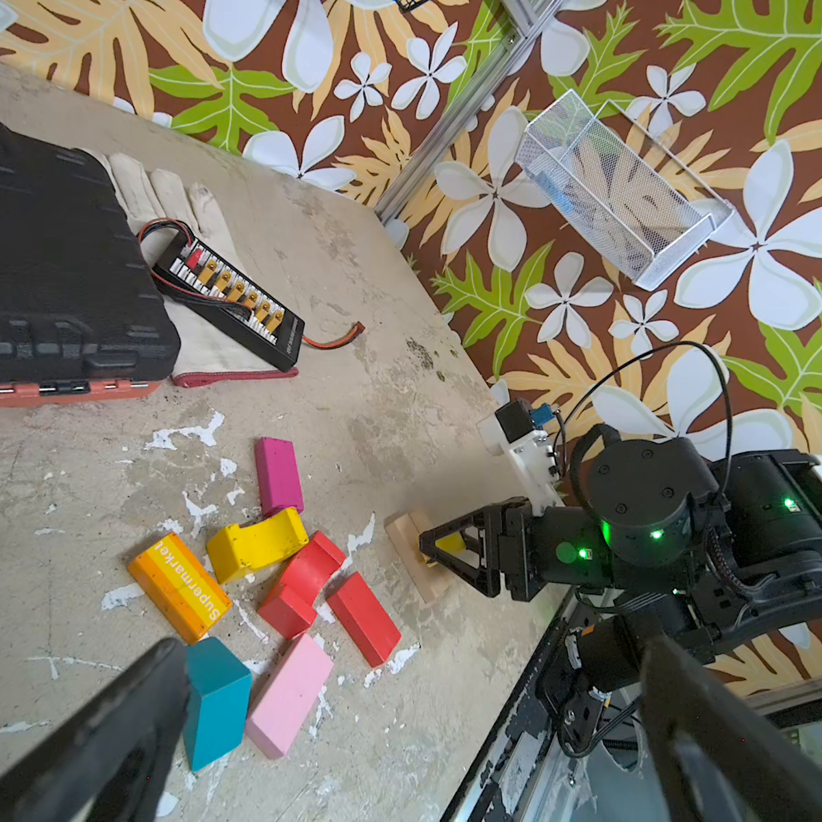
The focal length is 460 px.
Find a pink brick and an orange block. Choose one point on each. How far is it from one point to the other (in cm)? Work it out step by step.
Pink brick: pixel (282, 706), depth ≈ 27.6 cm
Orange block: pixel (177, 583), depth ≈ 27.3 cm
Difference in the image plane ≈ 9.4 cm
Depth difference = 27.6 - 27.3 = 0.3 cm
Distance = √(difference in the image plane² + depth difference²) = √(9.4² + 0.3²) = 9.4 cm
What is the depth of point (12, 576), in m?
0.233
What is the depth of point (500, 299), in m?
0.865
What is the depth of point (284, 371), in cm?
44.6
